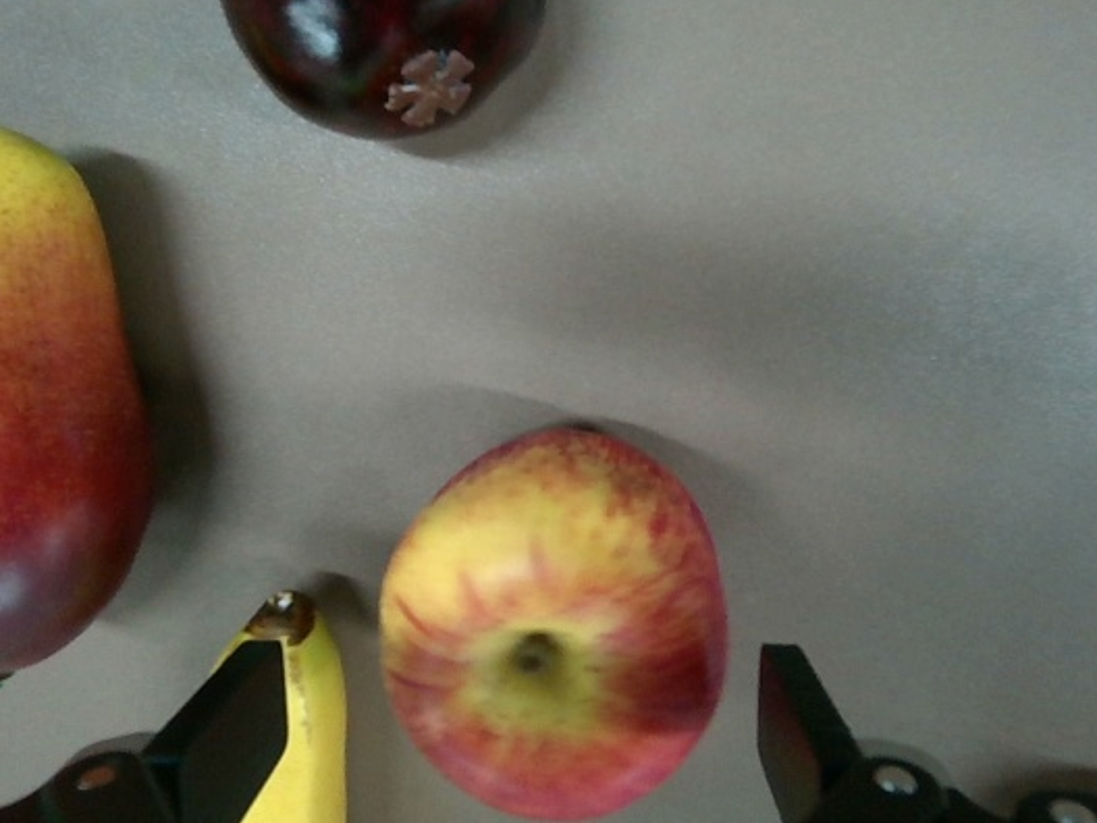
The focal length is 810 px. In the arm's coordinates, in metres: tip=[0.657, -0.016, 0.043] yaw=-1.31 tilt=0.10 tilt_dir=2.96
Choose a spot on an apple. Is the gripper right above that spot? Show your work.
Apple: pixel (555, 647)
Going straight down, the gripper lands at: (521, 687)
Error right in the picture: about 0.008 m
Error up in the picture: about 0.019 m
Picture right, in the arm's axes = (cos(yaw), sin(yaw)) = (cos(-1.31), sin(-1.31)) = (0.258, -0.966)
Picture up, in the arm's axes = (-sin(yaw), cos(yaw)) = (0.966, 0.258)
Move = error right * picture right + error up * picture up = 0.008 * (0.258, -0.966) + 0.019 * (0.966, 0.258) = (0.020, -0.003) m
New position = tip + move = (0.657, -0.016) + (0.020, -0.003) = (0.677, -0.019) m
Distance to move = sqrt(0.020^2 + (-0.003)^2) = 0.02022 m
Lined up (within 0.02 m)? 0.02022 >= 0.02, so no
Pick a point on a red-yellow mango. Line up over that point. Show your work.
Red-yellow mango: pixel (5, 427)
Going straight down, the gripper lands at: (521, 687)
Error right in the picture: about -0.100 m
Error up in the picture: about 0.056 m
Picture right, in the arm's axes = (cos(yaw), sin(yaw)) = (cos(-1.31), sin(-1.31)) = (0.258, -0.966)
Picture up, in the arm's axes = (-sin(yaw), cos(yaw)) = (0.966, 0.258)
Move = error right * picture right + error up * picture up = -0.100 * (0.258, -0.966) + 0.056 * (0.966, 0.258) = (0.028, 0.111) m
New position = tip + move = (0.657, -0.016) + (0.028, 0.111) = (0.685, 0.095) m
Distance to move = sqrt(0.028^2 + 0.111^2) = 0.114 m
Lined up before the move (within 0.02 m)? 0.114 >= 0.02, so no
